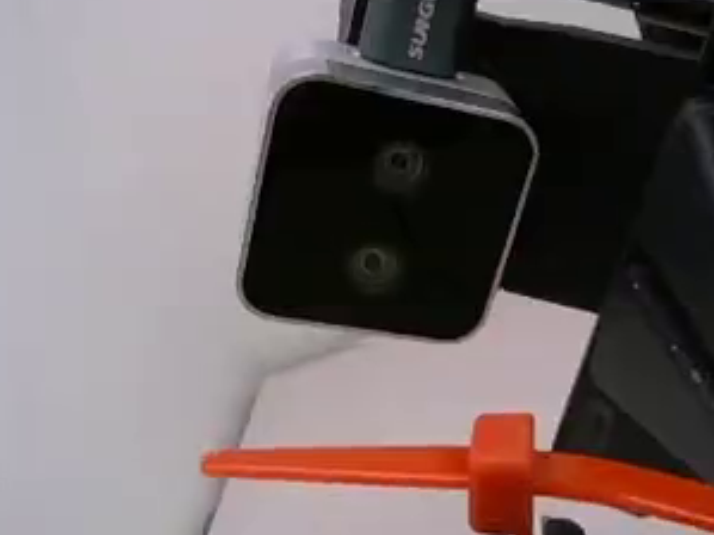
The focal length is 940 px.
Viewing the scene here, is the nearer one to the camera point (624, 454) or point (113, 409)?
point (624, 454)

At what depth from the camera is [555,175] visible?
156mm

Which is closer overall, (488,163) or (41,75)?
(488,163)

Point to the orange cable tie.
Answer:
[505,474]

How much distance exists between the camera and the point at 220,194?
3.403ft

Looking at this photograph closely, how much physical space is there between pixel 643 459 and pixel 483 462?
0.076 m

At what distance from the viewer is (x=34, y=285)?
0.831 metres

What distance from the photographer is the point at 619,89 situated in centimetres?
15.0

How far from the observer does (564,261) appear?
162mm

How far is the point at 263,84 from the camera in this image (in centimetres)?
97.9

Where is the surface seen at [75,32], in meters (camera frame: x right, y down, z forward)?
(-0.275, -0.235, 0.980)

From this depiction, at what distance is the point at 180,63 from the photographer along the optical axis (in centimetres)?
98.0

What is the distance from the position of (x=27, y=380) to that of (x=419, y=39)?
0.692 metres

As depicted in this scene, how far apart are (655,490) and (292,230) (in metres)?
0.076

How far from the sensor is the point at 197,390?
3.298 feet

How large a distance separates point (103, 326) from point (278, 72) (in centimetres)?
78.7

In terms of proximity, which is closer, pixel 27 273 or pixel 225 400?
pixel 27 273

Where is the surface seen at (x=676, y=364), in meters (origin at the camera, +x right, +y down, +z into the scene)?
(0.041, 0.013, 0.116)
